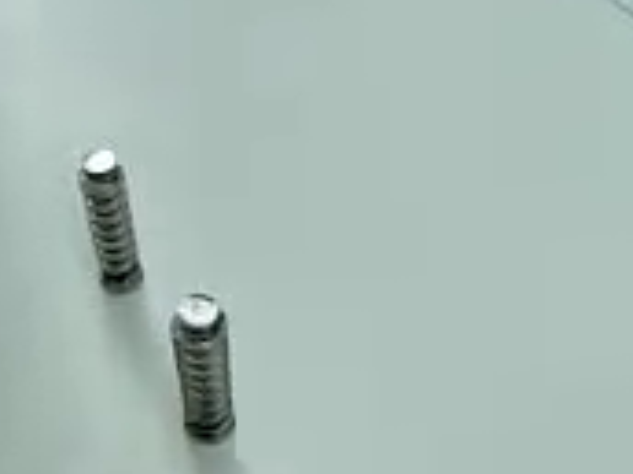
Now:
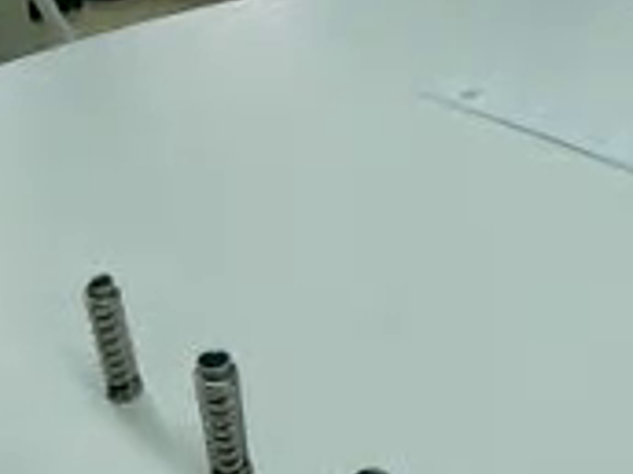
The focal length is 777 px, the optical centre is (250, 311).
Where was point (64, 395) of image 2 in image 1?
[55, 271]
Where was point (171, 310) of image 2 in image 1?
[205, 183]
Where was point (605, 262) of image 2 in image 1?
out of view
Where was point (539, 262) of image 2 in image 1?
out of view
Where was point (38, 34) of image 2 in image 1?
out of view
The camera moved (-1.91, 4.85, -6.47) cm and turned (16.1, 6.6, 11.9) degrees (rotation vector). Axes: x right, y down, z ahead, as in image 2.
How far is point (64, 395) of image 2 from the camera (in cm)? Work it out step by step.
Match in image 1: (55, 271)
Lens distortion: small
Without the rotation = (55, 271) rotated by (-16.1, -6.6, -11.9) degrees = (-32, 549)
Parallax in y = 549 - 395 = 154 px
Pixels from centre = 549 - 311 = 238 px
Depth = (focal length · move down - pixels from centre · move ahead) / parallax = (777 · 4.85 - 238 · (-6.47)) / 154 = (3768.45 - (-1539.86)) / 154 = 5308.31 / 154 = 34.5 cm
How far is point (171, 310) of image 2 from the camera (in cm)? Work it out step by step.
Match in image 1: (205, 183)
Lens distortion: small
Without the rotation = (205, 183) rotated by (-16.1, -6.6, -11.9) degrees = (112, 423)
Parallax in y = 423 - 310 = 113 px
Pixels from centre = 423 - 311 = 112 px
Depth = (focal length · move down - pixels from centre · move ahead) / parallax = (777 · 4.85 - 112 · (-6.47)) / 113 = (3768.45 - (-724.64)) / 113 = 4493.09 / 113 = 39.8 cm
